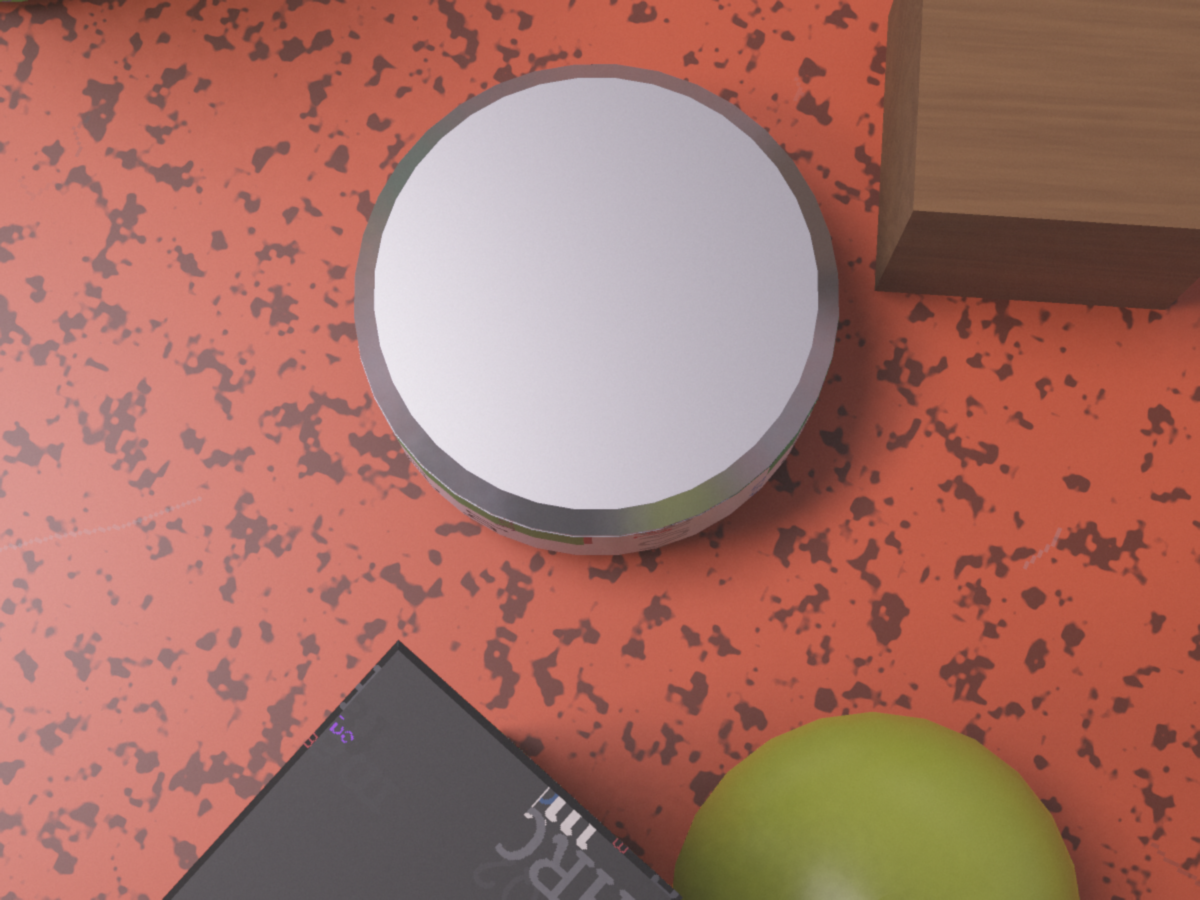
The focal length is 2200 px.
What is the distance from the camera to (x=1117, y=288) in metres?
0.40

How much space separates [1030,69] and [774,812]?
130mm

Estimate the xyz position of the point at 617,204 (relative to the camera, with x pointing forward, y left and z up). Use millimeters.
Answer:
(384, -3, 43)

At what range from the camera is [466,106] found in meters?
0.39

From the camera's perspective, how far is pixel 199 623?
0.41m

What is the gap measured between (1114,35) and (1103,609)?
10.6 centimetres

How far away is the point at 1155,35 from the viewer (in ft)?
1.21

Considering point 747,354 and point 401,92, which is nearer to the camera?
point 747,354

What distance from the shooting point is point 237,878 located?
0.697ft

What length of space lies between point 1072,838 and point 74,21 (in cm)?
24.4

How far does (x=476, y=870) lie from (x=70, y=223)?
241 millimetres

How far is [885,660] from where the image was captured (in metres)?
0.41

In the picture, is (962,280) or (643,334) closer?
(643,334)

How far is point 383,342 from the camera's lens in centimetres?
38.0

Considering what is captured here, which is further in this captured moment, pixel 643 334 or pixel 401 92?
pixel 401 92

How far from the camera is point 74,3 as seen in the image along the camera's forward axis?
0.43 metres

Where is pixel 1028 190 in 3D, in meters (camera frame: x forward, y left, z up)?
(0.363, -0.071, 0.043)
